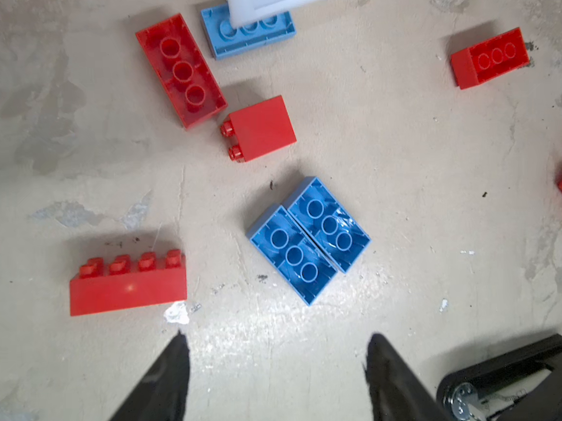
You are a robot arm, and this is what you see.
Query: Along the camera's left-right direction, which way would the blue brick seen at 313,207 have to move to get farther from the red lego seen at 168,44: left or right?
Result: right
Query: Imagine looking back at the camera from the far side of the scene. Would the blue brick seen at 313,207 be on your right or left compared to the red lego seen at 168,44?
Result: left
